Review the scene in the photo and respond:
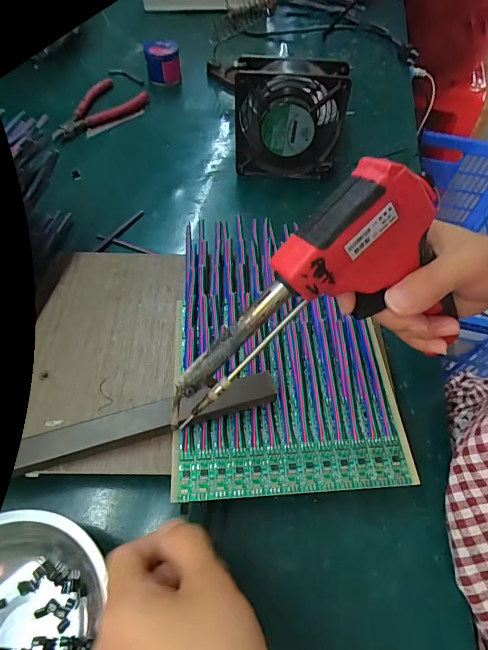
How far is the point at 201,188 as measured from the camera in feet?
1.53

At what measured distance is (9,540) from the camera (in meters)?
0.24

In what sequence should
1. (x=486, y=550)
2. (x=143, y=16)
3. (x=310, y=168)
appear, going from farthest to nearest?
(x=143, y=16), (x=310, y=168), (x=486, y=550)

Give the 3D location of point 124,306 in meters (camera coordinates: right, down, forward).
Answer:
(-0.105, -0.016, 0.333)

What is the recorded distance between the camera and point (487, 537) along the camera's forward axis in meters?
0.24

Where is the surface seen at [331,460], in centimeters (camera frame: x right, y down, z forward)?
(6.1, 9.4, 26.4)

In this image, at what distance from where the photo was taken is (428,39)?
3.097 feet

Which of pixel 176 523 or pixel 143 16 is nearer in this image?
pixel 176 523

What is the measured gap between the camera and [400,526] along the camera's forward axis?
0.887ft

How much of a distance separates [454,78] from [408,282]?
126.4 cm

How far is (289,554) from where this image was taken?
0.859 ft

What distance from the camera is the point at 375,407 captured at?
0.28 metres

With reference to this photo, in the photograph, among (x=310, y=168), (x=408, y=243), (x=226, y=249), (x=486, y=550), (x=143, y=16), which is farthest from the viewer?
(x=143, y=16)

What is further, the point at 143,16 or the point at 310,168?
the point at 143,16

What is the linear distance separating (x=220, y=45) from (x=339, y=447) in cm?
63.8

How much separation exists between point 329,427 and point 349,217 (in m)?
0.15

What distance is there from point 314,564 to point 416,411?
0.14 m

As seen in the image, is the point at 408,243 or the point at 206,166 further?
the point at 206,166

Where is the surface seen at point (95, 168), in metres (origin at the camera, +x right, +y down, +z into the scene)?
(-0.181, -0.191, 0.466)

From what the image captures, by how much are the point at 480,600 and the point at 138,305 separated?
1.046ft

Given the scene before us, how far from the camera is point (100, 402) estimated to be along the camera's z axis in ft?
0.93

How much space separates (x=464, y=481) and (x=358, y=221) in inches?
7.34

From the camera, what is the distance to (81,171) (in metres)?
0.47
